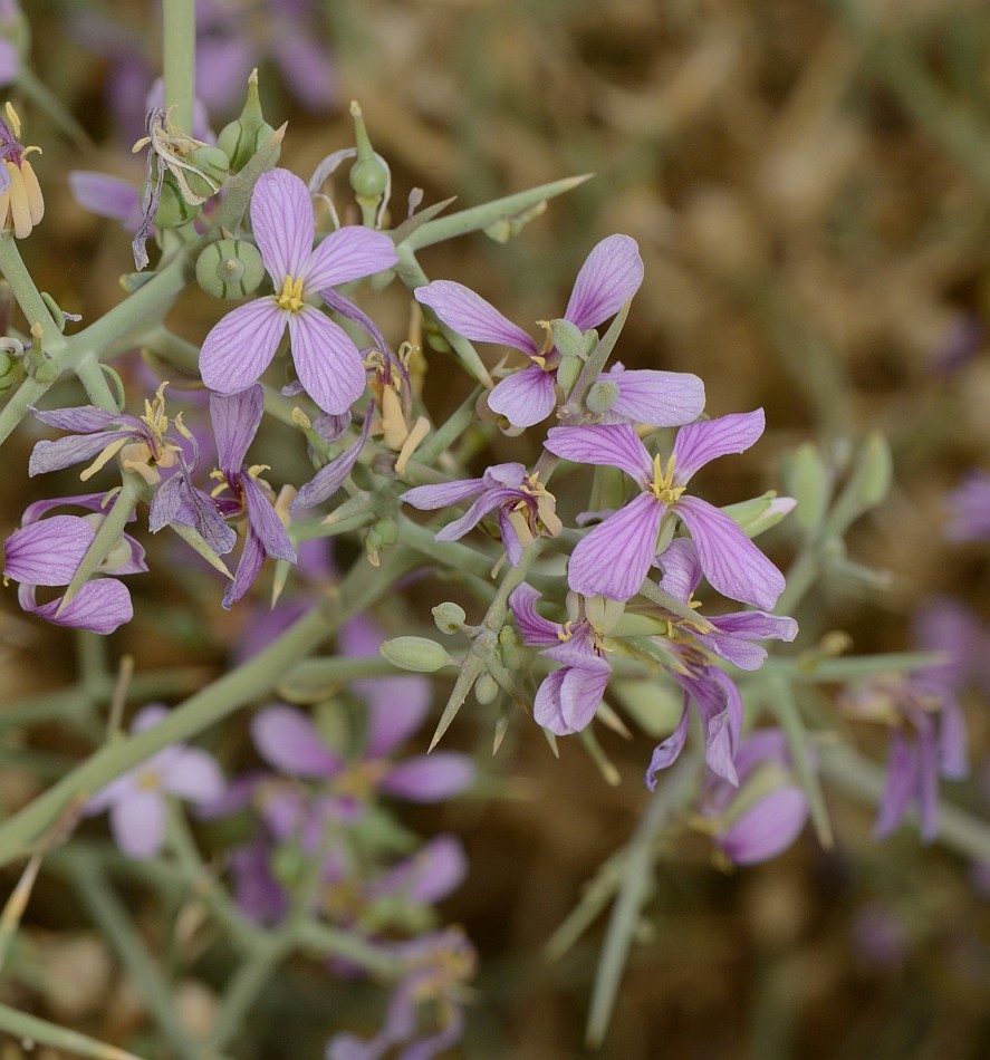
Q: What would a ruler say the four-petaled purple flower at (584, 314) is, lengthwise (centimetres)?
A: 2.3 cm
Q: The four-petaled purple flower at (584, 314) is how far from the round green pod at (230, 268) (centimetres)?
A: 2.8 cm
